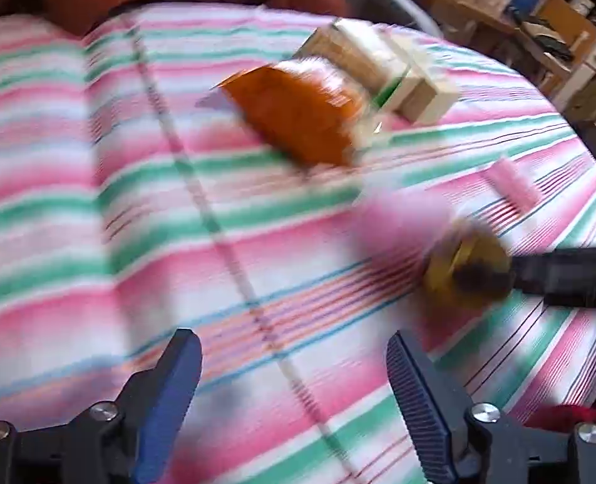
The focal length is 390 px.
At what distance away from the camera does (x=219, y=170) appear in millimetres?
239

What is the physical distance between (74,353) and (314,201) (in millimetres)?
174

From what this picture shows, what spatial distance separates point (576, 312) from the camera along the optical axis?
0.30 meters

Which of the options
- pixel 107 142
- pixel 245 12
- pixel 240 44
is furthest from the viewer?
pixel 245 12

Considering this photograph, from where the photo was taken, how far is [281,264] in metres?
0.22

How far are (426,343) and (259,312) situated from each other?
0.346 feet

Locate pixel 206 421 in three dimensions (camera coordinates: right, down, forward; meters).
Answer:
(-0.041, 0.081, 0.157)

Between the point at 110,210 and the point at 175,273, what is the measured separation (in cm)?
6.0

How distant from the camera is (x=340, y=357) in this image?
0.20 m

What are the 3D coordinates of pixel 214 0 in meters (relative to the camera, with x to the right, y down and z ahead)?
(-0.110, -0.319, 0.428)

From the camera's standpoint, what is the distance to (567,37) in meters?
1.49

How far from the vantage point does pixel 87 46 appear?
0.923 ft

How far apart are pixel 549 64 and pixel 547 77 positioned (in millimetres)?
351

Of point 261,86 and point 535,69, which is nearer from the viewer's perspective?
point 261,86

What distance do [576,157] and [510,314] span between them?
19.31 inches

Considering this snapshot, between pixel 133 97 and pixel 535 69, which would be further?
pixel 535 69

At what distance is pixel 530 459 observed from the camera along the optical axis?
0.06 meters

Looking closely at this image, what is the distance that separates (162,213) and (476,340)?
8.55 inches

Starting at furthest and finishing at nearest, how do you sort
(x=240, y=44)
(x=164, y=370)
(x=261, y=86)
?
(x=240, y=44), (x=261, y=86), (x=164, y=370)

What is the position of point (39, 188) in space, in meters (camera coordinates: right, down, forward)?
(-0.152, -0.031, 0.189)

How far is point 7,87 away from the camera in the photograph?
0.708ft

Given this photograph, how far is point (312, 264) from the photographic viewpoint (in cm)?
22.5
